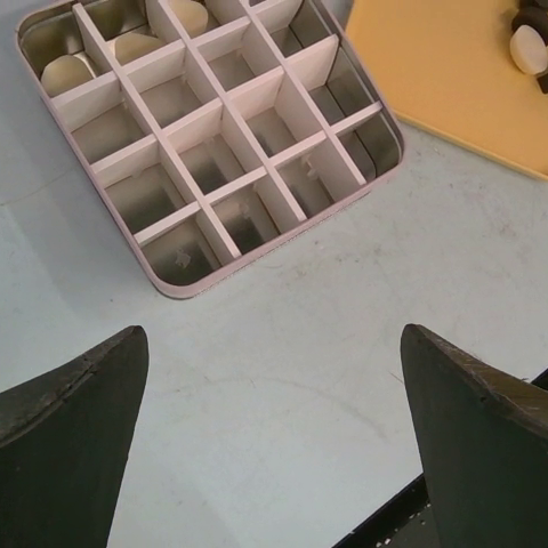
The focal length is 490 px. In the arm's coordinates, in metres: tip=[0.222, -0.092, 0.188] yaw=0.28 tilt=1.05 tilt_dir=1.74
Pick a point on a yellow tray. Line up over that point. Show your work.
Yellow tray: at (429, 42)
Where the gripper would land: (223, 342)
Error right in the picture ≈ 0.162 m
Error up in the picture ≈ 0.240 m
Picture right, in the arm's axes = (cos(yaw), sin(yaw)) = (cos(0.28), sin(0.28)) = (0.961, 0.276)
Picture up, in the arm's axes = (-sin(yaw), cos(yaw)) = (-0.276, 0.961)
Move = error right × picture right + error up × picture up = 0.162 × (0.961, 0.276) + 0.240 × (-0.276, 0.961) = (0.089, 0.275) m
Goal = tip + move = (0.222, -0.092) + (0.089, 0.275) = (0.311, 0.183) m
Length of the move = √(0.089² + 0.275²) = 0.289 m
Lined up already (within 0.02 m)? 0.289 ≥ 0.02, so no
